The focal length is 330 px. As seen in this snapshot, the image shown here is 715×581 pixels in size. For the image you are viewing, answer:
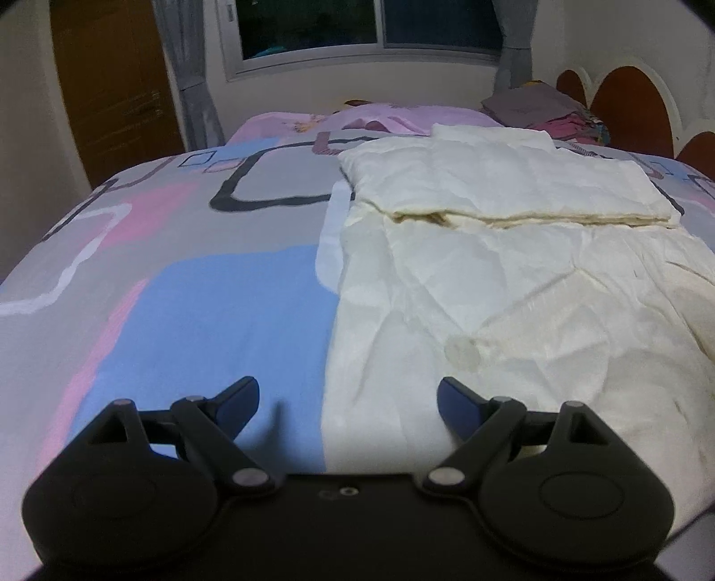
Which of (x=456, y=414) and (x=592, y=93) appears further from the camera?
(x=592, y=93)

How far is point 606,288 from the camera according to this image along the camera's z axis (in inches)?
8.66

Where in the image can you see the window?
(371,27)

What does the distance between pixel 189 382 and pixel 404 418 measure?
0.139 meters

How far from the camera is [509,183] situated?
31.3 centimetres

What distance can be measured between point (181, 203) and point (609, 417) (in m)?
0.504

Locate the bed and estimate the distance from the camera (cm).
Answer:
[178, 286], 27.1 cm

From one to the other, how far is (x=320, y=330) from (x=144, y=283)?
19.0cm

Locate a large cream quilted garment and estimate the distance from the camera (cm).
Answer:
(514,286), 22.8 cm

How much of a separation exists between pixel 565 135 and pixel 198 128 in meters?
1.902

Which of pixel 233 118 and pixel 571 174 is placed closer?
pixel 571 174

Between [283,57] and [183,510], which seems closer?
[183,510]

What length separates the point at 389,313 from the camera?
0.209 meters

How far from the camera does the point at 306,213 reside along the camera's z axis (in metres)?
0.350

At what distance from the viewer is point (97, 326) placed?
23.6cm

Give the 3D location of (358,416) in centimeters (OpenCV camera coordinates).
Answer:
(0.3, 5.8, 16.3)

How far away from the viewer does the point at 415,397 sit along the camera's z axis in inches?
6.44

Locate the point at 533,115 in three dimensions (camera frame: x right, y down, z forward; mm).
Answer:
(893, -915, 1275)

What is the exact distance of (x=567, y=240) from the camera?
263 mm

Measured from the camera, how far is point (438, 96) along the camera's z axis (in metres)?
1.687
